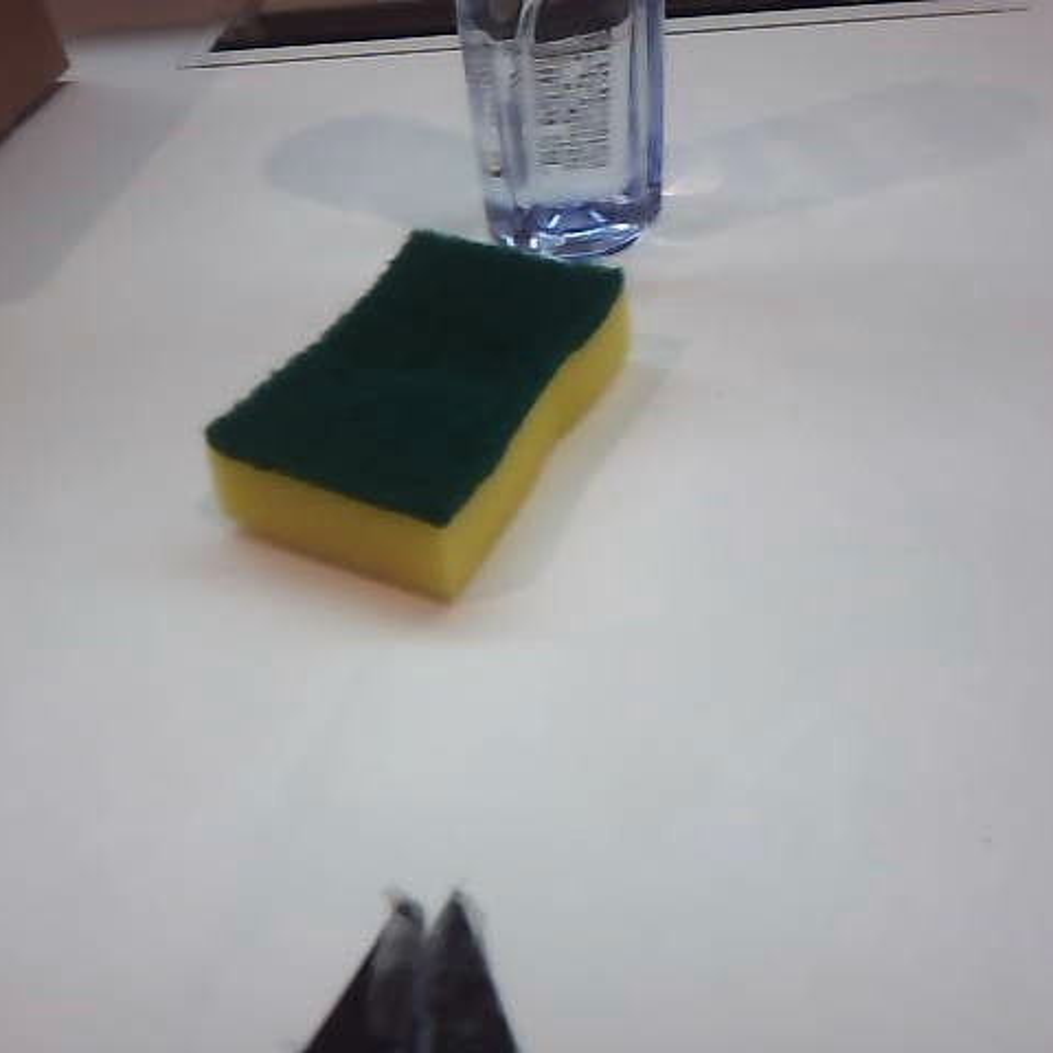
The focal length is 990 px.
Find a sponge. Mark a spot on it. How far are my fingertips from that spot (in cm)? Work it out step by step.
Where the fingertips would meet: at (437, 911), depth ≈ 9.6 cm
Sponge: at (417, 406), depth ≈ 24.6 cm
Ahead = object depth − fingertip depth = 24.6 − 9.6 = 15.0 cm
Right of the fingertips ≈ -1.9 cm
Down from the fingertips ≈ -6.6 cm
Distance = √(ahead² + right² + down²) = √(15.0² + (-1.9)² + (-6.6)²) = 16.5 cm
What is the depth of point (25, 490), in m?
0.28
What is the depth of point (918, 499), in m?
0.24
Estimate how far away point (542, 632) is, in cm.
22.8
